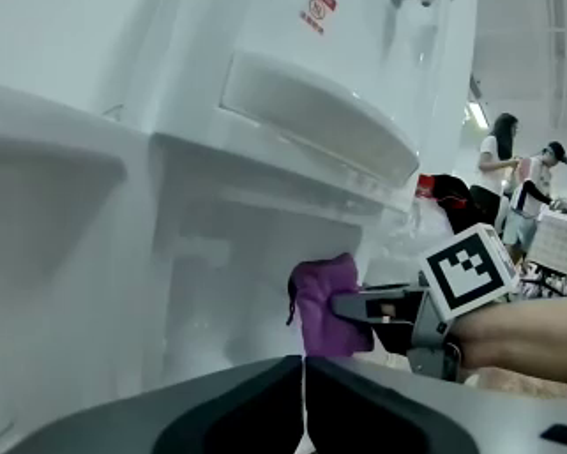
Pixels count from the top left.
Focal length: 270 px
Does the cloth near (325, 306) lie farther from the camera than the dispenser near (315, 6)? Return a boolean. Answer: true
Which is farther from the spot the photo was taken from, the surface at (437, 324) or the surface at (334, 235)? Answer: the surface at (334, 235)
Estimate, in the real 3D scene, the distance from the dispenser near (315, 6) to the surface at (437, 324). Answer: ~11 inches
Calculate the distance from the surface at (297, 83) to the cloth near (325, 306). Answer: ~10 inches
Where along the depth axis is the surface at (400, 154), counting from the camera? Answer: ~8 inches
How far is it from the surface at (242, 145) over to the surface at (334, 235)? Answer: ~8 inches
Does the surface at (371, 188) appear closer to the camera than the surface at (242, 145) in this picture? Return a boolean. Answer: false
